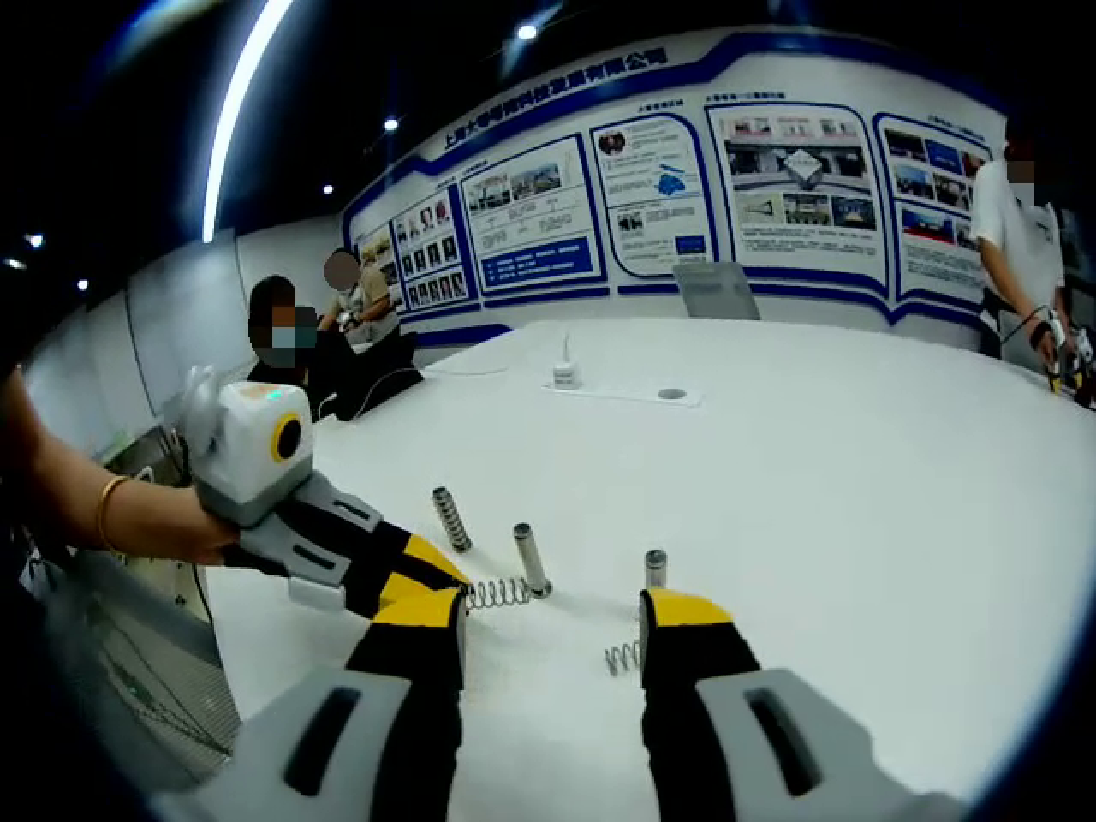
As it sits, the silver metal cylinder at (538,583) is 6 centimeters tall.
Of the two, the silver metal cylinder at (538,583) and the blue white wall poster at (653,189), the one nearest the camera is the silver metal cylinder.
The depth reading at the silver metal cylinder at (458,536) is 27 centimeters.
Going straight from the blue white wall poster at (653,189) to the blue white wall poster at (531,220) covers 95 centimeters.
